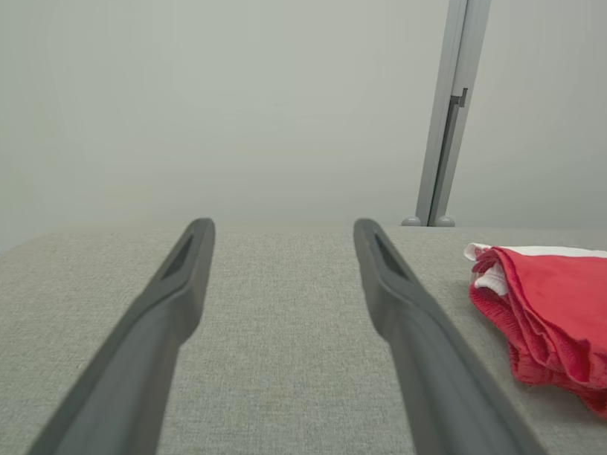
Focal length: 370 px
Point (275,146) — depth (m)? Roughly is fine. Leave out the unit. 0.71
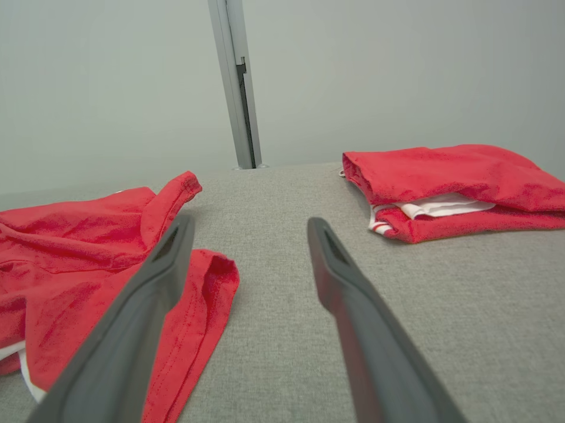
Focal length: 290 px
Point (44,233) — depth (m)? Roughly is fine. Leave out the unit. 0.29
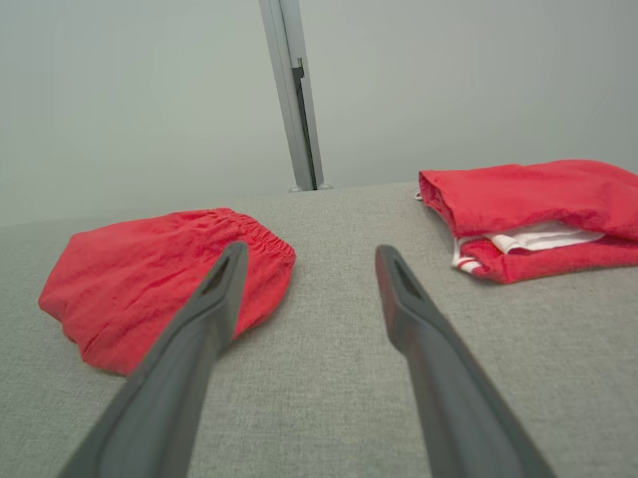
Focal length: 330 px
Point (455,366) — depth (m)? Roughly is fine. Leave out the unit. 0.07
